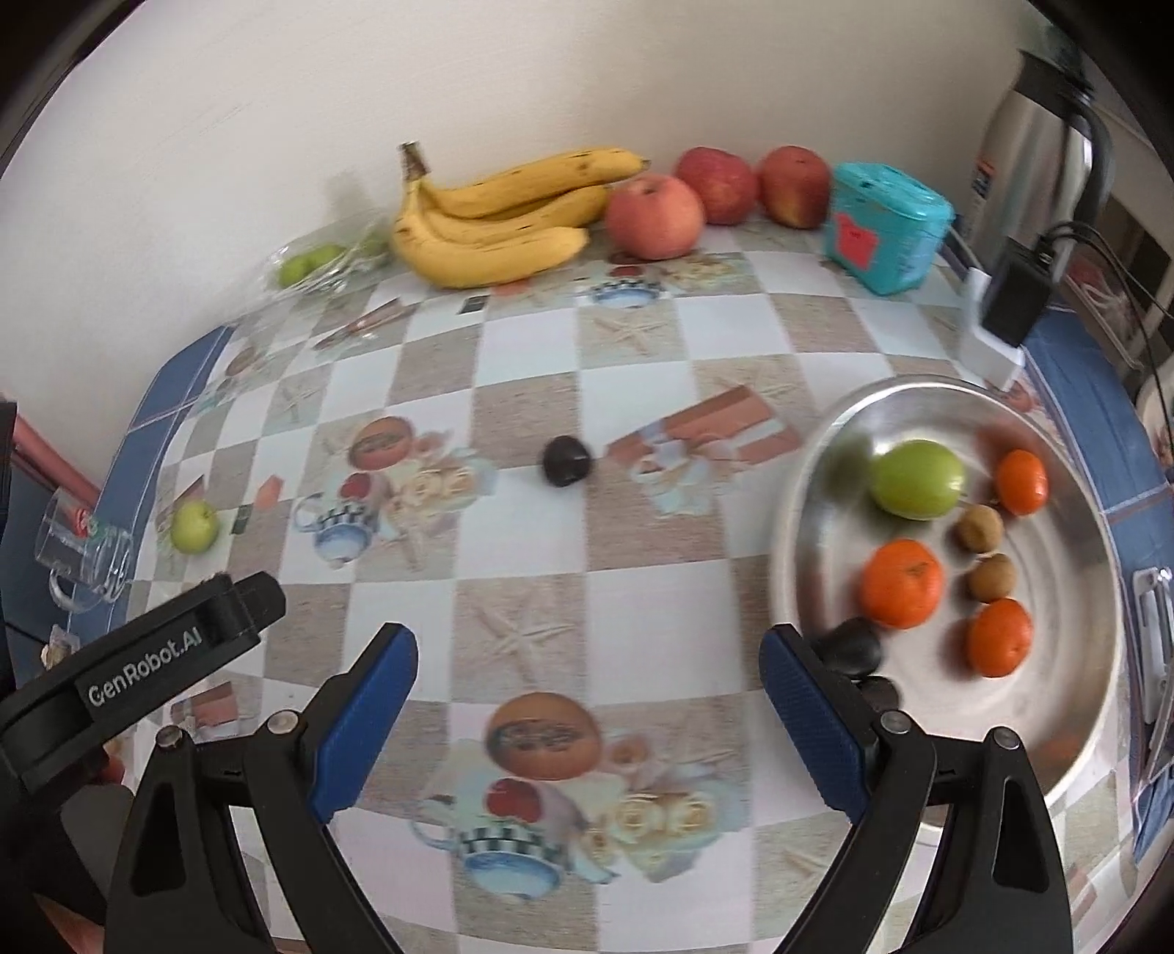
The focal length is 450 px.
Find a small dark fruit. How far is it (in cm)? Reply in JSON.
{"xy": [566, 461], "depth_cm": 21.6}
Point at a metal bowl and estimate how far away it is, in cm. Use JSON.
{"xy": [822, 470], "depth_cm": 18.6}
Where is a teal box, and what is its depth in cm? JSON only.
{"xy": [885, 224], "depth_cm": 21.1}
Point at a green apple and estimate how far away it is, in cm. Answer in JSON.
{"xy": [919, 479], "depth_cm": 16.5}
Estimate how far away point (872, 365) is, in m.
0.231
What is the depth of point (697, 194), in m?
0.296
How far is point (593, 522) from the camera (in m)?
0.219
